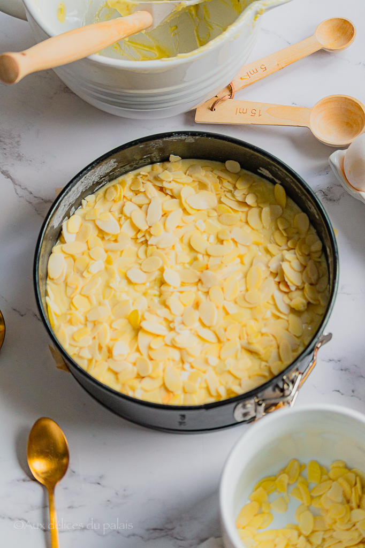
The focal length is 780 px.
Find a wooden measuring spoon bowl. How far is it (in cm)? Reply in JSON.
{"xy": [335, 34], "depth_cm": 62.0}
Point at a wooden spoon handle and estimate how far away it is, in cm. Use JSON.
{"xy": [253, 114], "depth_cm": 59.8}
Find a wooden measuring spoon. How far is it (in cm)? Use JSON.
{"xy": [295, 52], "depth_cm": 61.0}
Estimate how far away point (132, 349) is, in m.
0.537
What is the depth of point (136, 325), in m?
0.540
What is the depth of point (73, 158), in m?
0.609
